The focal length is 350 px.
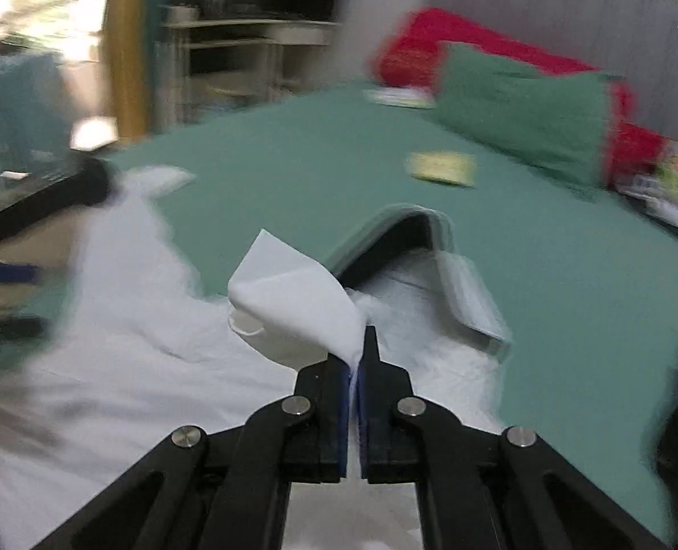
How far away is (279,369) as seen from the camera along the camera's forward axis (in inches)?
12.57

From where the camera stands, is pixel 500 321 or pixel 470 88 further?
pixel 470 88

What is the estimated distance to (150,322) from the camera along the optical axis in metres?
0.333

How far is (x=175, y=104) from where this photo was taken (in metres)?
1.359

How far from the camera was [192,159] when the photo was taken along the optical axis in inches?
25.15

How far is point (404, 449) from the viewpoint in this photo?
0.073 metres

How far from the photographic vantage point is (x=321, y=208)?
55.1cm

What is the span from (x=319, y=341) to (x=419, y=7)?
1.859 m

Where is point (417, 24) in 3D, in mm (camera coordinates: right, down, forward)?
(310, -1007, 1132)

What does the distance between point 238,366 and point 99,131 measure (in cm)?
172.4

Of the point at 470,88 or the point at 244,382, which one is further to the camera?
the point at 470,88

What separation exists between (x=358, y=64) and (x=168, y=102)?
1051mm

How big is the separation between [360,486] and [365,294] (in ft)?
0.690

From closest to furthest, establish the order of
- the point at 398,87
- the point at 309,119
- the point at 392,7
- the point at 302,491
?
the point at 302,491
the point at 309,119
the point at 398,87
the point at 392,7

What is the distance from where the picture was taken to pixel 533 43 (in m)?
1.116

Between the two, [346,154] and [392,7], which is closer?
[346,154]

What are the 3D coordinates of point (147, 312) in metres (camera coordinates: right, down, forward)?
(-0.209, 0.044, 0.343)

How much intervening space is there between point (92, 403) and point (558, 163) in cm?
102.8

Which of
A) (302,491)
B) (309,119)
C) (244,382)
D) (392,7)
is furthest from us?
(392,7)

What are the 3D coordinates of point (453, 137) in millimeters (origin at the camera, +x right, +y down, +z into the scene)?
(331, -396, 921)

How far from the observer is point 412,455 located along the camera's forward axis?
71 mm

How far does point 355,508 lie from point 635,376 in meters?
0.403

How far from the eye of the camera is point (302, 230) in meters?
0.502
